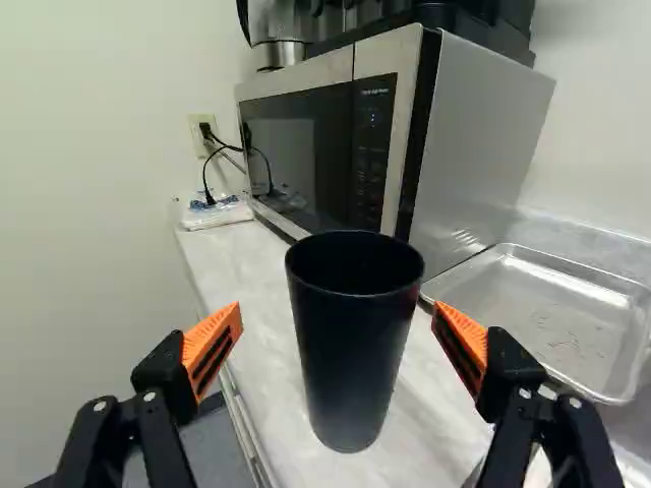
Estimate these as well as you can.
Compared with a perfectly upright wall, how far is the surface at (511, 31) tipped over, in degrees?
approx. 8°

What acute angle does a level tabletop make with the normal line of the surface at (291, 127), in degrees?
approx. 0°

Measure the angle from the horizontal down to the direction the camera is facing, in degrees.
approx. 26°

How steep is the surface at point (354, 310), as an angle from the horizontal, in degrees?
approx. 87°

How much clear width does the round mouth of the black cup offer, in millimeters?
approx. 85 mm

